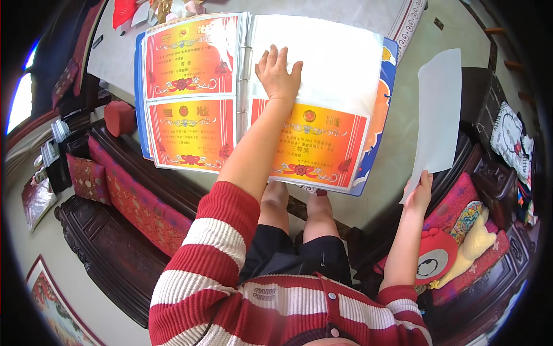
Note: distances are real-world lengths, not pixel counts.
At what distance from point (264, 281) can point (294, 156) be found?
0.31 metres

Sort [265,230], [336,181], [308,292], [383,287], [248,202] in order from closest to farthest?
[308,292]
[248,202]
[383,287]
[336,181]
[265,230]

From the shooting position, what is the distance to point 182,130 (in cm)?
42.4

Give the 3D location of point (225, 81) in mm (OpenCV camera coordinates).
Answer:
(-118, -217, 352)

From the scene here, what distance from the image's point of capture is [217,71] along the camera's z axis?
0.34m

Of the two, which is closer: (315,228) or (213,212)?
(213,212)

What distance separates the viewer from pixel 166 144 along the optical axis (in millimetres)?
454

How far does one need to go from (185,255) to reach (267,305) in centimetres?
11.8

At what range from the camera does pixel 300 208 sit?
1.20 m

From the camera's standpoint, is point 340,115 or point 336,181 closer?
point 340,115

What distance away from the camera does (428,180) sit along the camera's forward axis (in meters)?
0.29

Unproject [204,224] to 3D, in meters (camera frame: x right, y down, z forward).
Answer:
(-0.100, 0.066, 0.226)

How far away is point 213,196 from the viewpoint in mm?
253

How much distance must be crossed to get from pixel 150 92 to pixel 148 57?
0.364 ft

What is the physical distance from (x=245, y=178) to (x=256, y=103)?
8.49 inches

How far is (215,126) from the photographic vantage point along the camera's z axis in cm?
40.9

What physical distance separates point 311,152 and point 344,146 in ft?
0.28

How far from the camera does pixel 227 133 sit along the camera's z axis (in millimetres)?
415

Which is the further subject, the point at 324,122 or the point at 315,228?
the point at 315,228

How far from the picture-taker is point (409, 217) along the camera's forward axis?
12.00 inches

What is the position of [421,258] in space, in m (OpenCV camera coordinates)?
(0.632, 0.358, 0.516)

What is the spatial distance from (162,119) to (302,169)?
425 millimetres

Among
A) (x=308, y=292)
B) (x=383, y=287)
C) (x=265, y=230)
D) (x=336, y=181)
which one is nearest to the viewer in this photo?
(x=308, y=292)
